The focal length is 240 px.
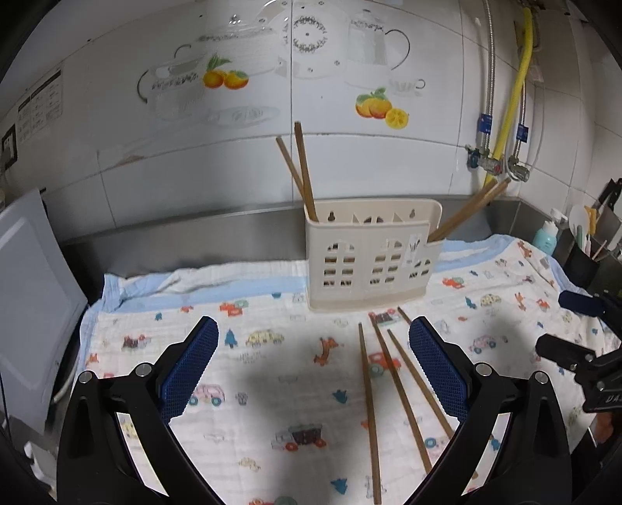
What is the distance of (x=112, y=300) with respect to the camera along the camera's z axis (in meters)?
0.309

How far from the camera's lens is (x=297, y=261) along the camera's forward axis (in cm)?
41.1

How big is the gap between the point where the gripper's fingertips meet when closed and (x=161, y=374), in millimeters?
86

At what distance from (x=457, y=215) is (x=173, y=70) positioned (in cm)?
43.7

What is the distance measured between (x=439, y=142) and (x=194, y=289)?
1.685 ft

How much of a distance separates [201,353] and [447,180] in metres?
0.509

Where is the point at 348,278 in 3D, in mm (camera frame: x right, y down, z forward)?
(45, 35, 304)

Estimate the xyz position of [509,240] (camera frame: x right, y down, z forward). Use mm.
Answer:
(493, -27, 454)

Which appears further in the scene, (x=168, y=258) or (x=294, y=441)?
(x=168, y=258)

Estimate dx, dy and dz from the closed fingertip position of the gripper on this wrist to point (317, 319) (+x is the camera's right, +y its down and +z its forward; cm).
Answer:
(0.6, 6.1, 19.3)

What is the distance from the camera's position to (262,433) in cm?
18.9

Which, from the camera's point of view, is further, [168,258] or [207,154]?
[168,258]

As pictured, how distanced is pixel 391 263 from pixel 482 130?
359mm

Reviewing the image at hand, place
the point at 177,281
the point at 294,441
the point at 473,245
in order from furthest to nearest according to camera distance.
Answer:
1. the point at 473,245
2. the point at 177,281
3. the point at 294,441

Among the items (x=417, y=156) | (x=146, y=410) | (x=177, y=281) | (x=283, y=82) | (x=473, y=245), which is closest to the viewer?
(x=146, y=410)

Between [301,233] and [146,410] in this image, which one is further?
[301,233]

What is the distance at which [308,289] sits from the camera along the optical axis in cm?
35.1

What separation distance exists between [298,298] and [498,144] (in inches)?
21.35

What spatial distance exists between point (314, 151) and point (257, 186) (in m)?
0.104

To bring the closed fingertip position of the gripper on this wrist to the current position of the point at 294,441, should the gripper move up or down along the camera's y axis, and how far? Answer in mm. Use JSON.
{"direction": "down", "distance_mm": 156}

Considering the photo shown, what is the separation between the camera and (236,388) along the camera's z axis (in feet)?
0.759

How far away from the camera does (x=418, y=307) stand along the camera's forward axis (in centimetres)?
33.8

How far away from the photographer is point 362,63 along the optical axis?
27.8 cm

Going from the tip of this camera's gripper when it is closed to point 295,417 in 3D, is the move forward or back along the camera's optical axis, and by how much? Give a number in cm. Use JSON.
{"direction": "forward", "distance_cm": 7.7}

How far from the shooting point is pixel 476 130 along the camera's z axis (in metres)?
0.374

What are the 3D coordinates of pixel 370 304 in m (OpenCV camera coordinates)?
(0.083, 0.078, 0.337)

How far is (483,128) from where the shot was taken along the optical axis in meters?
0.345
